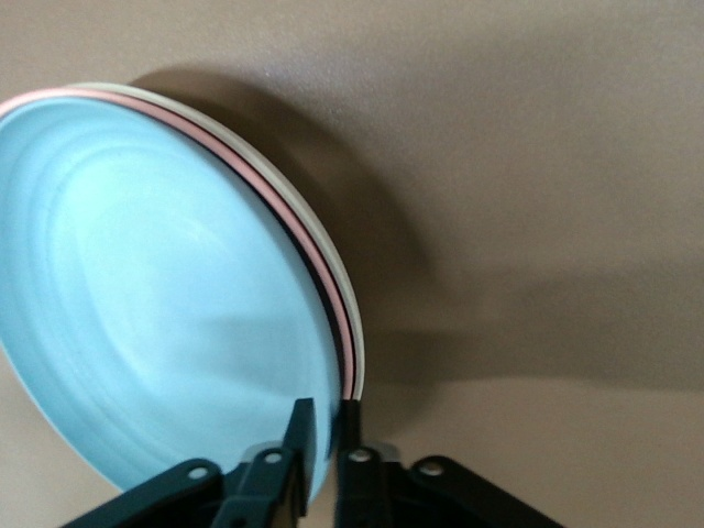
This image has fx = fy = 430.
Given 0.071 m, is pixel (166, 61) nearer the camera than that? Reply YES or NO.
NO
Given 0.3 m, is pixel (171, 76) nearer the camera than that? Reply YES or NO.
YES
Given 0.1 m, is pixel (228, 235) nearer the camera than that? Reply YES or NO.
NO
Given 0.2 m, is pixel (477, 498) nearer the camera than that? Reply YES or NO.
YES
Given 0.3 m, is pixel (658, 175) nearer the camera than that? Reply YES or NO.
YES
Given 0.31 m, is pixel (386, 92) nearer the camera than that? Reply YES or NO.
YES
